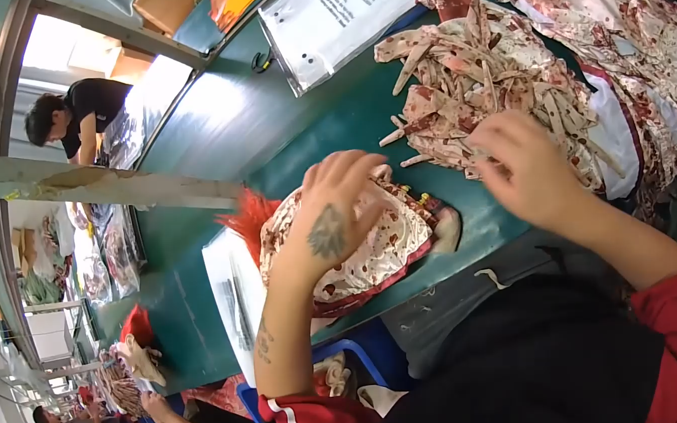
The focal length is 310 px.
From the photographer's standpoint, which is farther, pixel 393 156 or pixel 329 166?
pixel 393 156

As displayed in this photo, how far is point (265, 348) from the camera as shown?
343mm

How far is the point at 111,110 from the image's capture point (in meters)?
1.085

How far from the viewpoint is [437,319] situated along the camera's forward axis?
0.488m

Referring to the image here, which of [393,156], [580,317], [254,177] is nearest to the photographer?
[580,317]

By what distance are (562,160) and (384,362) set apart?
1.694ft

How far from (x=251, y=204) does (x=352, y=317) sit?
0.251m

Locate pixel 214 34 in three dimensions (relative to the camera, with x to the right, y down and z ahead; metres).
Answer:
(-0.364, -0.485, 0.715)

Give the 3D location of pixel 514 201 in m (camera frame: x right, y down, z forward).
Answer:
(0.167, -0.010, 0.262)

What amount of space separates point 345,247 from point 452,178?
0.698 feet

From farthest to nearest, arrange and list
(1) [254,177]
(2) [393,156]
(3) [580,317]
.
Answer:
(1) [254,177]
(2) [393,156]
(3) [580,317]

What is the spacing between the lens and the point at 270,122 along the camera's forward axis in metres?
0.596

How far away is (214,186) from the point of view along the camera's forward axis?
0.527 m

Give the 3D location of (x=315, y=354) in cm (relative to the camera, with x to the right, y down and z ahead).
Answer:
(-5.9, 31.9, 63.9)

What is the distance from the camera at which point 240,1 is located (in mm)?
674

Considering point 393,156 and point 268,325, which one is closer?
point 268,325

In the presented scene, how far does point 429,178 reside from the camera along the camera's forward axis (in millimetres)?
440

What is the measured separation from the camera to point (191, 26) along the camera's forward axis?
80.4 cm

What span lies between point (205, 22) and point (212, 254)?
2.254 feet

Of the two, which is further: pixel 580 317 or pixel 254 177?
pixel 254 177

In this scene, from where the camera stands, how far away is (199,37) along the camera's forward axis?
0.755 metres

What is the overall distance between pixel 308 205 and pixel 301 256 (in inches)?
2.18

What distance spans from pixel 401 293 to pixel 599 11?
0.532m
